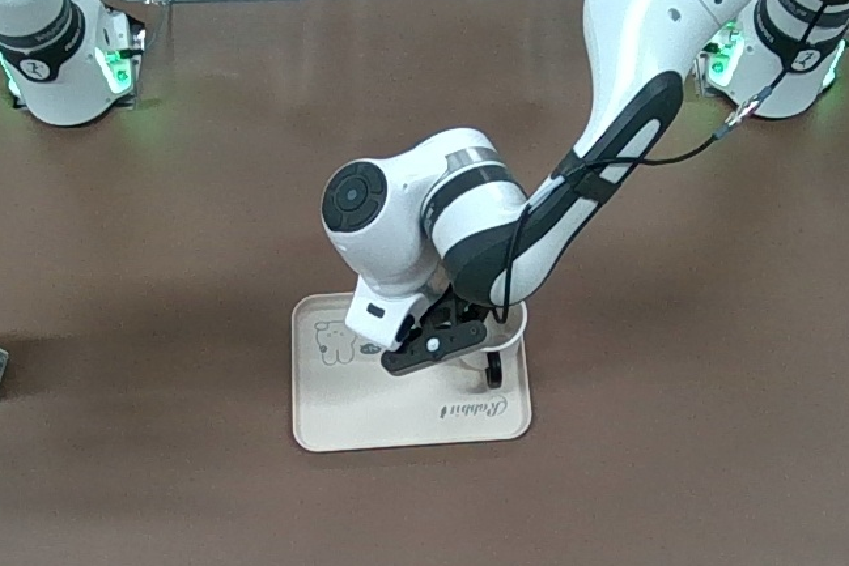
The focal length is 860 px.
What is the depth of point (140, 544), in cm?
106.4
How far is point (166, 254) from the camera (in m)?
1.209
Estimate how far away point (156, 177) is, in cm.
125.2
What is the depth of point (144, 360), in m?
1.151
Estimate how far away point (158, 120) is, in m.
1.283
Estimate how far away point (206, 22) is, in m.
1.343
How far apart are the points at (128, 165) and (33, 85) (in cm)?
16.2
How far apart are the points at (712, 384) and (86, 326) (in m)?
0.837
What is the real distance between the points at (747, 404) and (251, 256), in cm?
69.5
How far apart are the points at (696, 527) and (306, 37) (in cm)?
91.2
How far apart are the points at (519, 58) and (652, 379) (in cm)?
53.9
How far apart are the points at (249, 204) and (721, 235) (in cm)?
66.7
